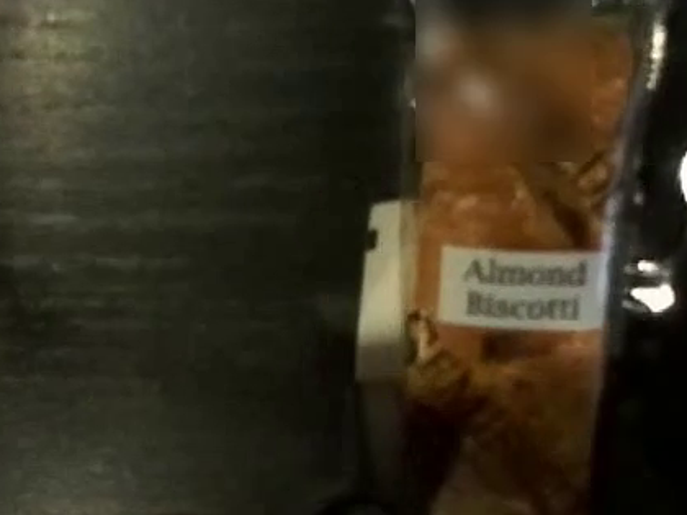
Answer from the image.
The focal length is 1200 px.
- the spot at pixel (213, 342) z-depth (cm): 18
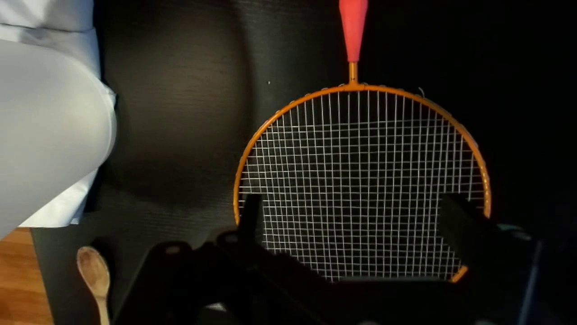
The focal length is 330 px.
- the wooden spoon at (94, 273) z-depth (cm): 47
